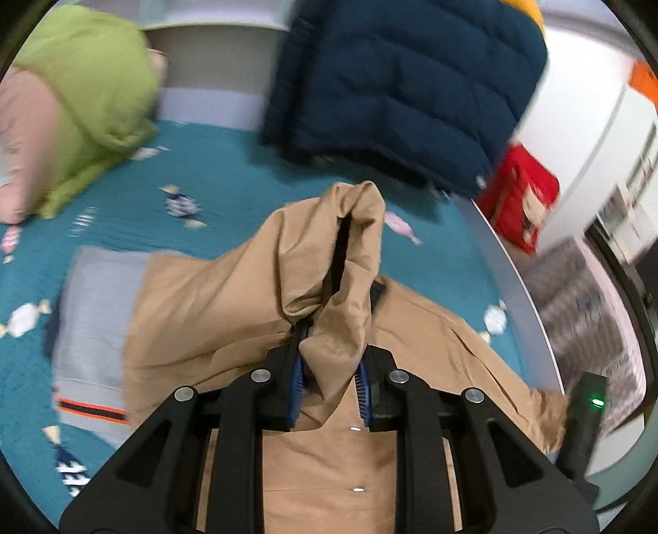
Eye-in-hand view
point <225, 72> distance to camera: 0.573 m
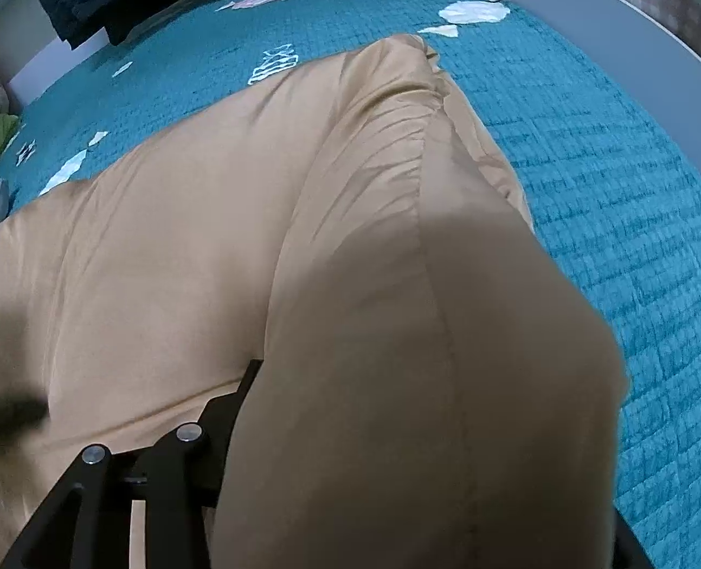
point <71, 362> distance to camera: 0.131 m
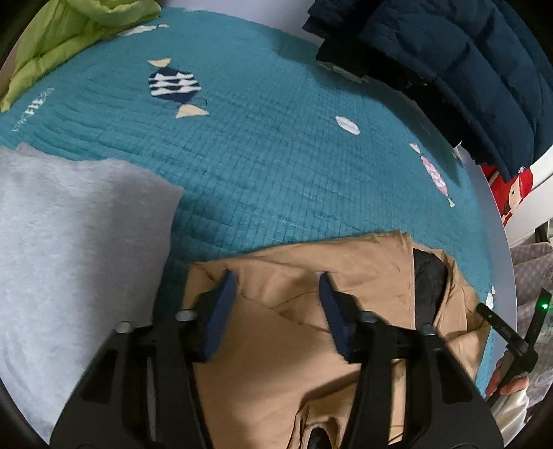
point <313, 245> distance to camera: 0.151 m
